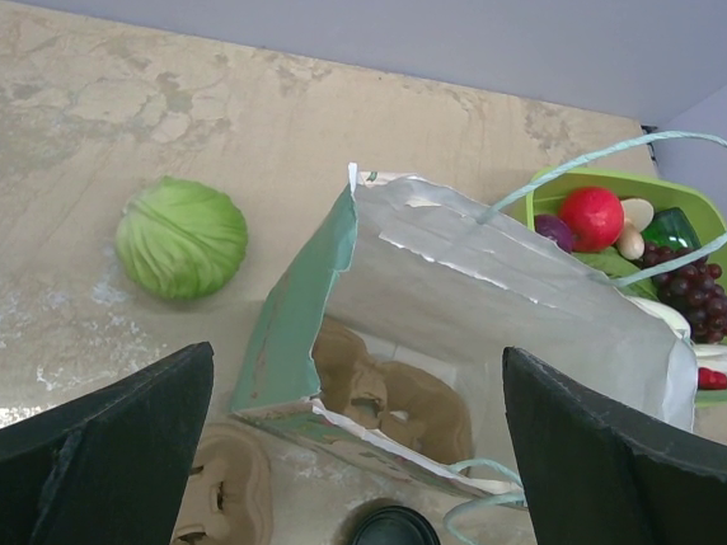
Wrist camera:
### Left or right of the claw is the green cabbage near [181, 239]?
left

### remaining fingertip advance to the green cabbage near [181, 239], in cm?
about 18.6 cm

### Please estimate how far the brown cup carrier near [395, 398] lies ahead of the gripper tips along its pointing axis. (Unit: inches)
about 5.6 in

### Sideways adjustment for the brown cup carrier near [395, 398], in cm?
right: 2.1 cm

